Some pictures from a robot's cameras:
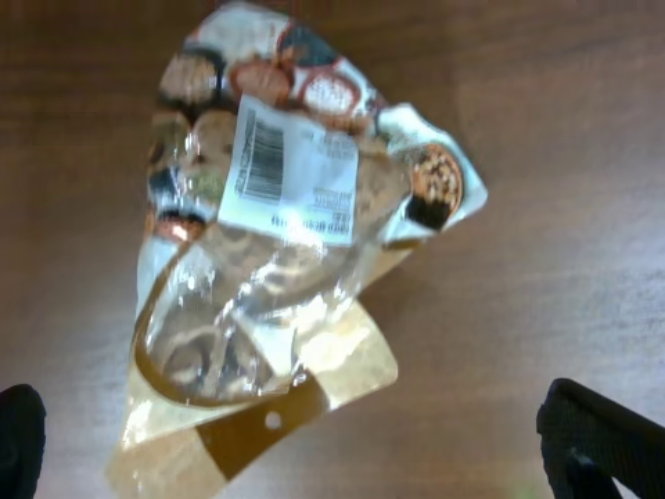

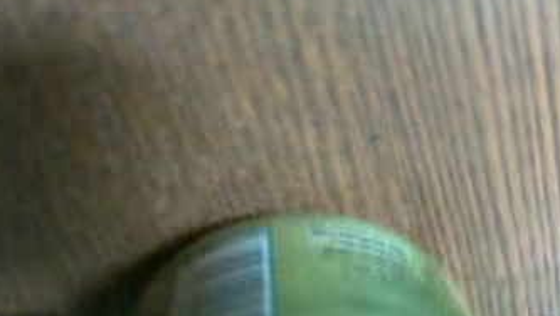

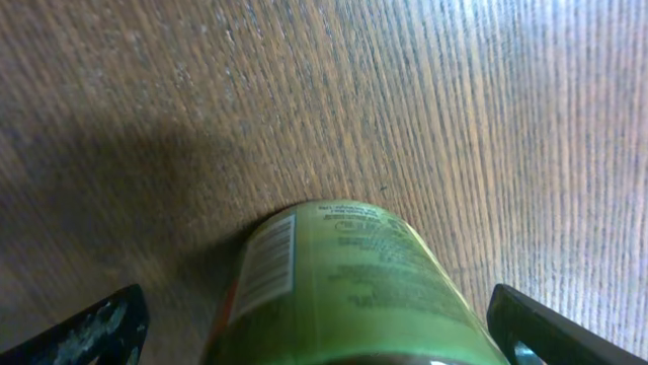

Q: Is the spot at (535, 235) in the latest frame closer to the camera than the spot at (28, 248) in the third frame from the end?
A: Yes
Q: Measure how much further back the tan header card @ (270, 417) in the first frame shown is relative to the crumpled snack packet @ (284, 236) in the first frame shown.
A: 7.6 cm
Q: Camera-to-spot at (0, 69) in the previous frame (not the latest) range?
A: 8.7 cm
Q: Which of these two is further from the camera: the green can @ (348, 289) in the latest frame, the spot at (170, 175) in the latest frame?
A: The spot at (170, 175) in the latest frame
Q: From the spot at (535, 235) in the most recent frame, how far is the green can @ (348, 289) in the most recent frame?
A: 8.8 cm
